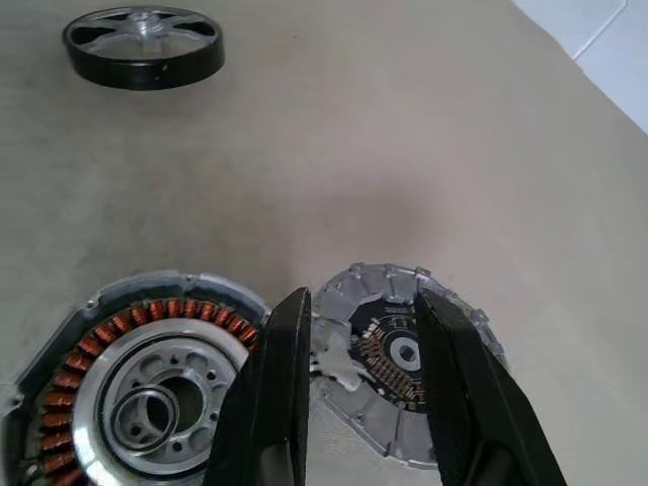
Operator: Estimate the camera's range to the lid at pixel (406, 385). Use cm. Number only.
Robot: 14.7
Operator: Estimate the camera's range to the spoked rotor at pixel (142, 47). Use cm. Number only.
Robot: 22.6
Operator: Estimate the camera's range to the surface at (93, 68). Use cm. Number only.
Robot: 19.2
Operator: Estimate the camera's range to the surface at (85, 84). Use cm. Number only.
Robot: 21.7
Operator: Estimate the camera's range to the surface at (90, 456). Use cm. Number only.
Robot: 11.0
Operator: Estimate the camera's range to the surface at (328, 304). Use cm. Number only.
Robot: 16.1
Operator: How far is the surface at (260, 397) from where the picture was taken in cm? Number only.
Robot: 6.4
